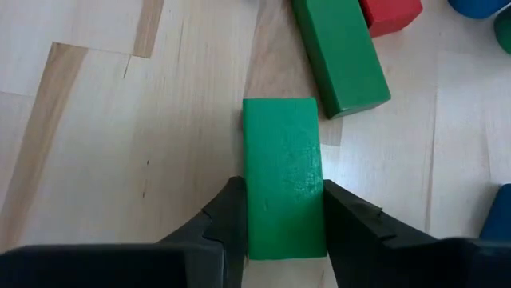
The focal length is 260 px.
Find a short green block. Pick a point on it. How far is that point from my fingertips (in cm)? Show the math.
Where the fingertips would meet: pixel (287, 189), depth ≈ 10.9 cm
Short green block: pixel (281, 133), depth ≈ 8.6 cm
Forward = object depth - fingertip depth = 8.6 - 10.9 = -2.3 cm
Right of the fingertips ≈ -0.4 cm
Down from the fingertips ≈ -2.2 cm
Straight-line distance = √(forward² + right² + down²) = √((-2.3)² + (-0.4)² + (-2.2)²) = 3.2 cm
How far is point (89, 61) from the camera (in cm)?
9.5
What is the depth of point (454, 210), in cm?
9.8
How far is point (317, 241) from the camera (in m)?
0.084
